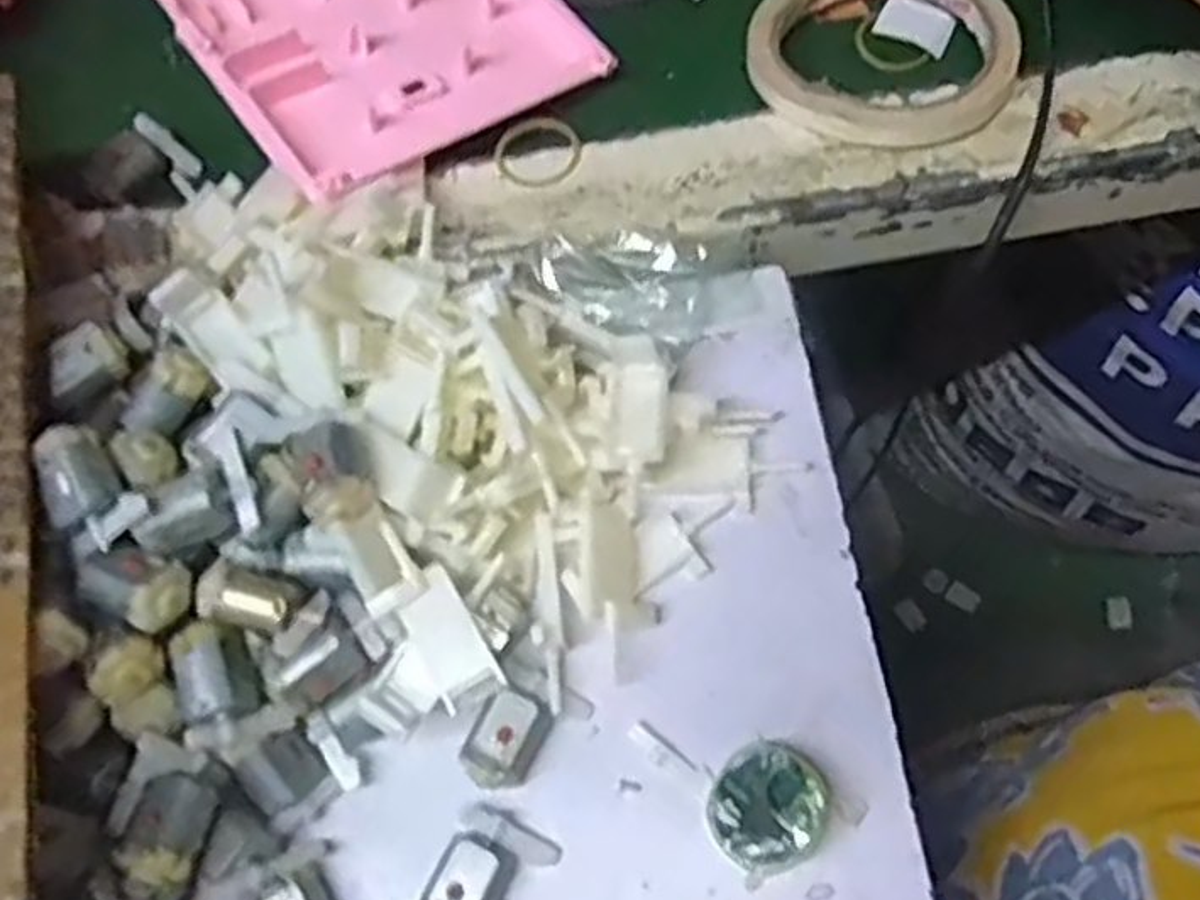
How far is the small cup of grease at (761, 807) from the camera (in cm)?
32.3
